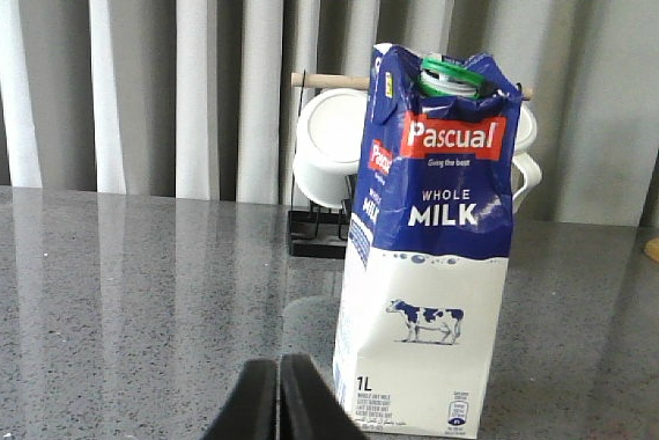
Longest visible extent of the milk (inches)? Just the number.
7.6
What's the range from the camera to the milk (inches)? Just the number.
10.5
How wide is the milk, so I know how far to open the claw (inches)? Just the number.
3.6
